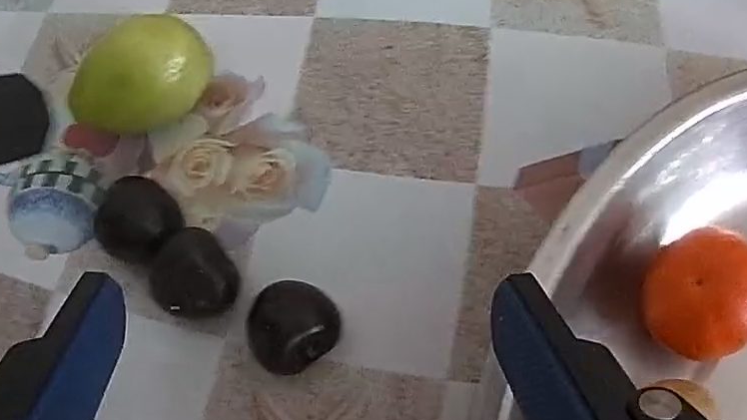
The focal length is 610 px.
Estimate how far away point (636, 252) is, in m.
0.151
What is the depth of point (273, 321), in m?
0.159
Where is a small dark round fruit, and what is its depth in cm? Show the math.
Location: (292, 325)
Edges: (264, 287), (315, 360)
Apparent size = √((315 − 264)² + (360 − 287)²) = 89 px
Real size ≈ 2.5 cm
Distance from the camera = focal length × real size / apparent size = 610 × 2.5 / 89 = 17.1 cm
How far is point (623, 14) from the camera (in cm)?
20.7
